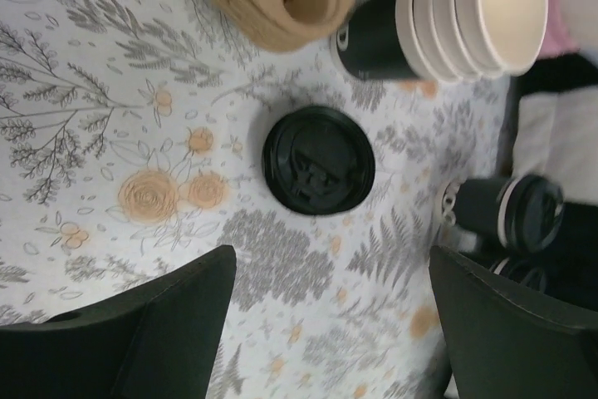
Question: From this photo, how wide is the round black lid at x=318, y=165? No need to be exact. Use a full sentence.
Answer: The estimated width of the round black lid at x=318, y=165 is 97 mm.

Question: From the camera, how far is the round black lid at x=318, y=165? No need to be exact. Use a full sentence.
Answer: The depth of the round black lid at x=318, y=165 is 303 mm.

